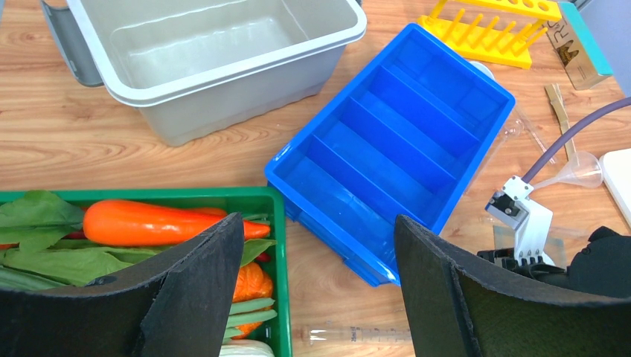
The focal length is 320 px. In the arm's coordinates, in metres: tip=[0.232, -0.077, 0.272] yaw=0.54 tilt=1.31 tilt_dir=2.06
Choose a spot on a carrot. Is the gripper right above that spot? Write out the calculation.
Carrot: pixel (123, 223)
Where the gripper would land: (281, 275)
Error right in the image ≈ -0.154 m
Error up in the image ≈ 0.040 m
Image right, in the arm's axes = (cos(yaw), sin(yaw)) = (cos(0.54), sin(0.54)) = (0.858, 0.514)
Image up, in the arm's axes = (-sin(yaw), cos(yaw)) = (-0.514, 0.858)
Move = error right × image right + error up × image up = -0.154 × (0.858, 0.514) + 0.040 × (-0.514, 0.858) = (-0.153, -0.045) m
Goal = tip + move = (0.232, -0.077) + (-0.153, -0.045) = (0.079, -0.122) m
Length of the move = √((-0.153)² + (-0.045)²) = 0.159 m
Lined up (within 0.02 m)? 0.159 ≥ 0.02, so no
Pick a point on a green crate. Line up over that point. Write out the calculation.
Green crate: pixel (246, 200)
Where the gripper would land: (281, 275)
Error right in the image ≈ -0.044 m
Error up in the image ≈ 0.085 m
Image right, in the arm's axes = (cos(yaw), sin(yaw)) = (cos(0.54), sin(0.54)) = (0.858, 0.514)
Image up, in the arm's axes = (-sin(yaw), cos(yaw)) = (-0.514, 0.858)
Move = error right × image right + error up × image up = -0.044 × (0.858, 0.514) + 0.085 × (-0.514, 0.858) = (-0.081, 0.050) m
Goal = tip + move = (0.232, -0.077) + (-0.081, 0.050) = (0.151, -0.027) m
Length of the move = √((-0.081)² + 0.050²) = 0.095 m
Lined up before the move (within 0.02 m)? 0.095 ≥ 0.02, so no
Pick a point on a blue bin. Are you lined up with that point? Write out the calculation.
Blue bin: pixel (382, 159)
Where the gripper would land: (281, 275)
Error right in the image ≈ 0.143 m
Error up in the image ≈ 0.179 m
Image right, in the arm's axes = (cos(yaw), sin(yaw)) = (cos(0.54), sin(0.54)) = (0.858, 0.514)
Image up, in the arm's axes = (-sin(yaw), cos(yaw)) = (-0.514, 0.858)
Move = error right × image right + error up × image up = 0.143 × (0.858, 0.514) + 0.179 × (-0.514, 0.858) = (0.031, 0.227) m
Goal = tip + move = (0.232, -0.077) + (0.031, 0.227) = (0.263, 0.150) m
Length of the move = √(0.031² + 0.227²) = 0.229 m
Lined up (within 0.02 m)? 0.229 ≥ 0.02, so no
